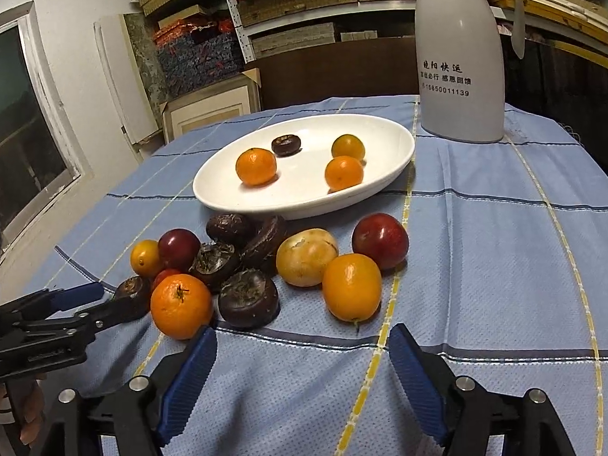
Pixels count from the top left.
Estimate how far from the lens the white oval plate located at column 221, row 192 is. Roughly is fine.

The white oval plate located at column 221, row 192 sits about 31 cm away.

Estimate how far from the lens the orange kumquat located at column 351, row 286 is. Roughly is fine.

The orange kumquat located at column 351, row 286 sits about 15 cm away.

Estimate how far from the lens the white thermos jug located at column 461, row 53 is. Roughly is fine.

The white thermos jug located at column 461, row 53 sits about 24 cm away.

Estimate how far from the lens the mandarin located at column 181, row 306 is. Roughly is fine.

The mandarin located at column 181, row 306 sits about 16 cm away.

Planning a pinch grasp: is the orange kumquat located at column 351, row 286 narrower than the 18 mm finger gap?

no

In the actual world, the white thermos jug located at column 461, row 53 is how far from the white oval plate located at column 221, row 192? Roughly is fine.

My estimate is 35 cm.

